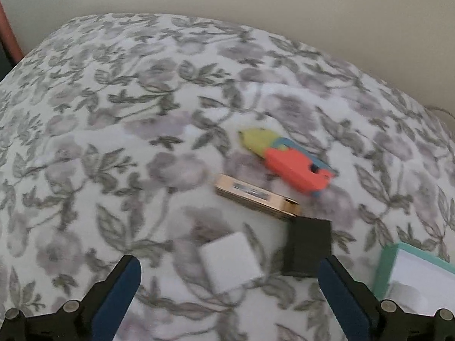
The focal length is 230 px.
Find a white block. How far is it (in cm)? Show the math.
Pixel: (229, 259)
Endpoints: (221, 238), (240, 285)
Apparent size = √((240 - 221)² + (285 - 238)²) = 51 px
Real size ≈ 4.2 cm
Distance = focal length · real size / apparent size = 230 · 4.2 / 51 = 18.9 cm
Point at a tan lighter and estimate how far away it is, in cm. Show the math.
Pixel: (242, 192)
Endpoints: (215, 183), (299, 214)
Apparent size = √((299 - 215)² + (214 - 183)²) = 90 px
Real size ≈ 8.3 cm
Distance = focal length · real size / apparent size = 230 · 8.3 / 90 = 21.2 cm
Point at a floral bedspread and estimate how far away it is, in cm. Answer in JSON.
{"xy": [94, 154], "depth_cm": 24.3}
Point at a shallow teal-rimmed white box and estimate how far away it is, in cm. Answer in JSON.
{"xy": [388, 257], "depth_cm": 19.0}
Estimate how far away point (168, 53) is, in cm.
32.6
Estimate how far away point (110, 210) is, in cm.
22.2
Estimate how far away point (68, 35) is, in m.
0.39
